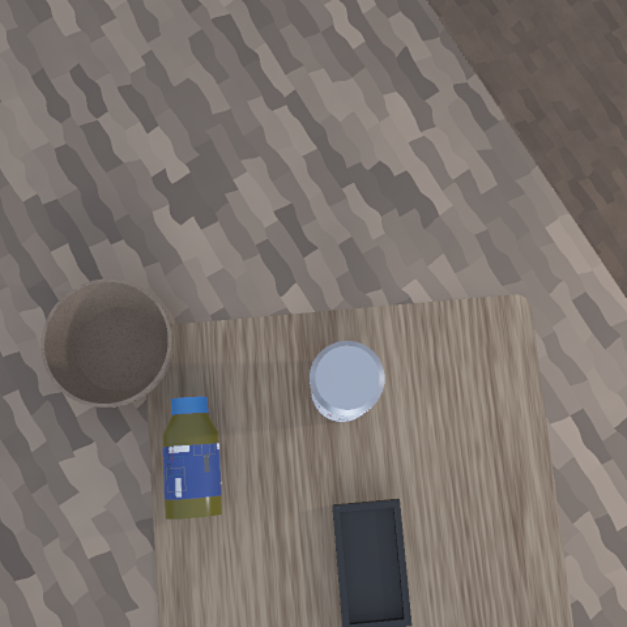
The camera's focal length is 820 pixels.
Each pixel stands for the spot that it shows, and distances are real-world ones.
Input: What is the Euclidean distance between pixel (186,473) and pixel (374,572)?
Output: ~7 inches.
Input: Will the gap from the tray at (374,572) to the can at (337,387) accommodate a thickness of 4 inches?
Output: Nope.
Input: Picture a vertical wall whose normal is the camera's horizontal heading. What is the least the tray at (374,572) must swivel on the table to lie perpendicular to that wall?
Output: ~2°.
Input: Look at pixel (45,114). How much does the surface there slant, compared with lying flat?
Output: ~0°.
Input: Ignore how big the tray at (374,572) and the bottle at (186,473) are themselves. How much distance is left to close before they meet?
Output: ~4 inches.
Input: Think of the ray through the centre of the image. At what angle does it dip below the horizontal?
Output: ~81°.
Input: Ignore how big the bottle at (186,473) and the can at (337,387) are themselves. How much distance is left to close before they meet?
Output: ~3 inches.
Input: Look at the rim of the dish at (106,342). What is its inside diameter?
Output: ~4 inches.
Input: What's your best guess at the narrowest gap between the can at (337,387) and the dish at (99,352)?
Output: ~5 inches.
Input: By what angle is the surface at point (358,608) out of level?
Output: ~0°.
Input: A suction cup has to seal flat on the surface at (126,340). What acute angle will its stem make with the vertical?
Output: ~0°.
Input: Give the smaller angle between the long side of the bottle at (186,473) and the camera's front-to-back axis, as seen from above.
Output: ~1°.
